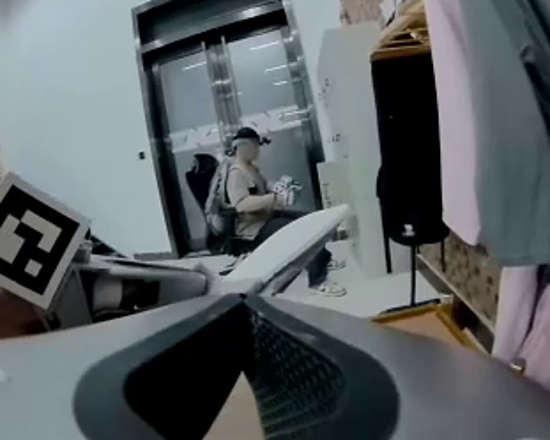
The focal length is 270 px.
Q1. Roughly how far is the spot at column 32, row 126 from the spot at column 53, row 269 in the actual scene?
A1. about 4.36 m

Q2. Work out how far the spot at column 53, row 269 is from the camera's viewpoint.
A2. about 0.13 m

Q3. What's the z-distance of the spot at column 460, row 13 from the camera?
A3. about 0.27 m

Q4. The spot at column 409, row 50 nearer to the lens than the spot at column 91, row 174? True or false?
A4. true

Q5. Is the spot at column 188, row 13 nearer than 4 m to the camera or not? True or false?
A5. true

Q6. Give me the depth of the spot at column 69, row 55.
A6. about 2.47 m

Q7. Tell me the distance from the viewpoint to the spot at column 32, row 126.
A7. about 2.73 m

